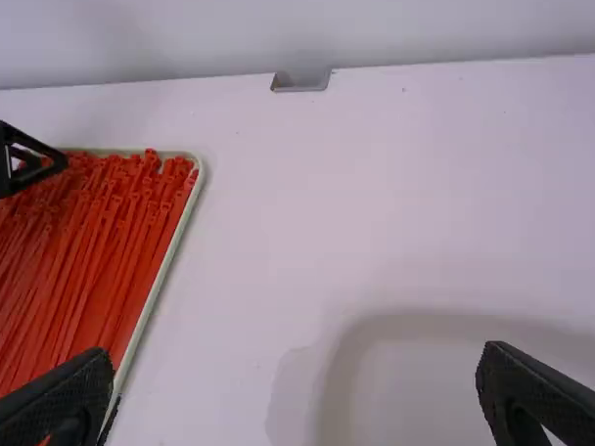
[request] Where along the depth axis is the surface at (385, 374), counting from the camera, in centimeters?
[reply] 25.3
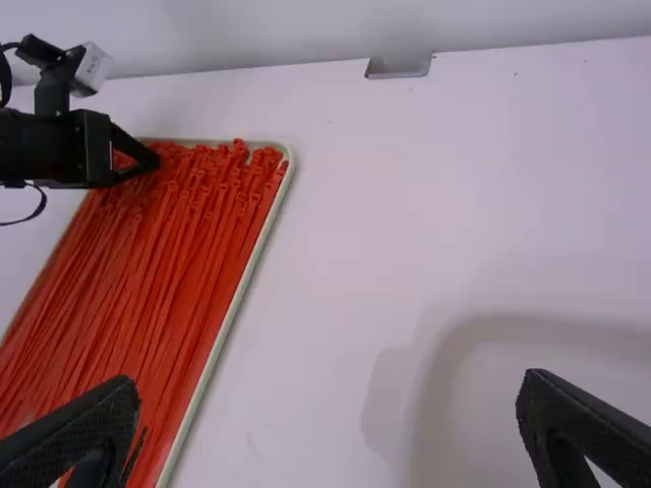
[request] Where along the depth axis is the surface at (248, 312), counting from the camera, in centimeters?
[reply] 32.9
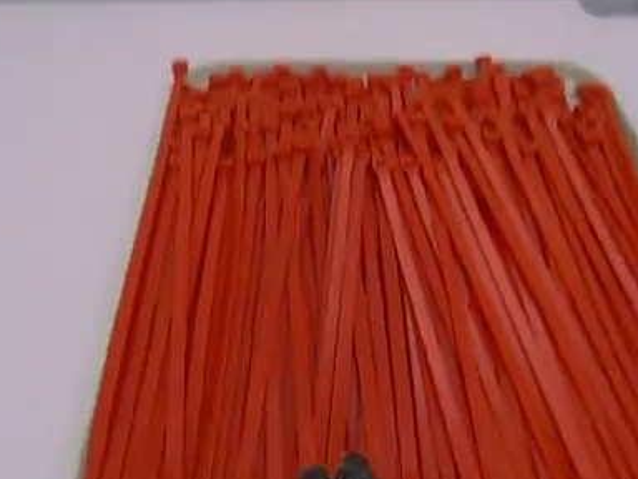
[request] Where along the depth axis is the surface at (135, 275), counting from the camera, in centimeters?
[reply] 28.2
